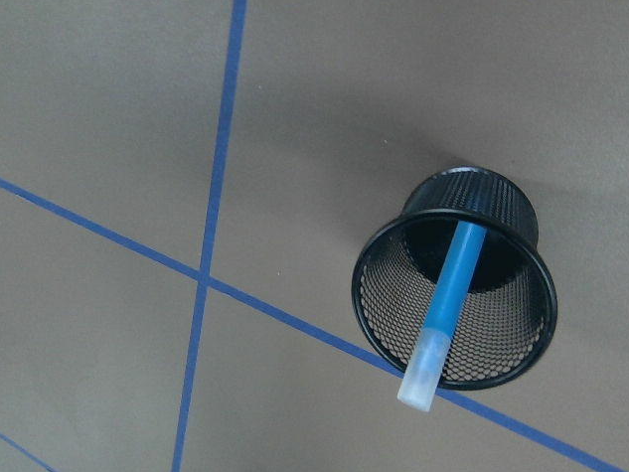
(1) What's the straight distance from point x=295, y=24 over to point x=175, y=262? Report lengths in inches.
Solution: I'd say 8.7 inches.
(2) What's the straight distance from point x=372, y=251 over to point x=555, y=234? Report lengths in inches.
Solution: I'd say 5.0 inches.
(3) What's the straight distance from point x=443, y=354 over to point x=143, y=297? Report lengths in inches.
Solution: I'd say 11.9 inches.
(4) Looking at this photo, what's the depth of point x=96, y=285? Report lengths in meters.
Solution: Depth: 0.450 meters.
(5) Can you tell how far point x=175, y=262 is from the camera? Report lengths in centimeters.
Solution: Its depth is about 39.9 centimeters.
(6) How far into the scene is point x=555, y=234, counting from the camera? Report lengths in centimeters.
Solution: 27.1 centimeters.
